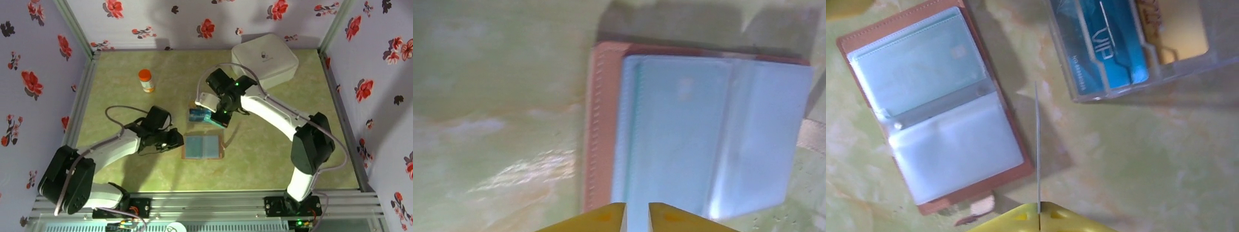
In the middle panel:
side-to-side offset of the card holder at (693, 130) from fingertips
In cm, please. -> Should be 2.7 cm right.
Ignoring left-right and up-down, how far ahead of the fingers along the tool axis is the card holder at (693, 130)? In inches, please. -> Looks like 1.9 in.
